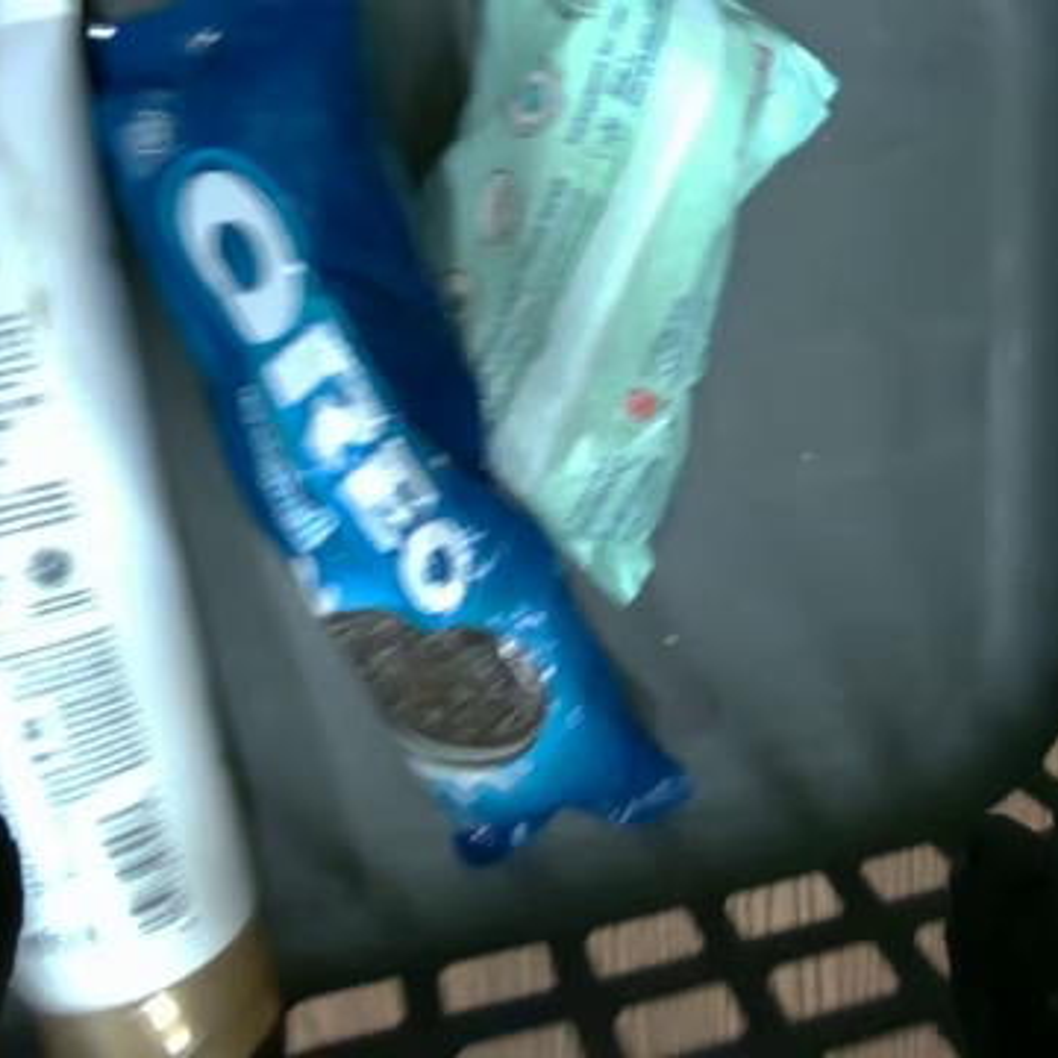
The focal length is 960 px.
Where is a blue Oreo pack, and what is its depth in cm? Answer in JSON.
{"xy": [236, 121], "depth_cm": 15.6}
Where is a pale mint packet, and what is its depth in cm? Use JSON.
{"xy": [648, 101], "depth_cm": 16.3}
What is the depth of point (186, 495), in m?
0.207
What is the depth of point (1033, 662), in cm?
24.5
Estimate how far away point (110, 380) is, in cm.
18.0
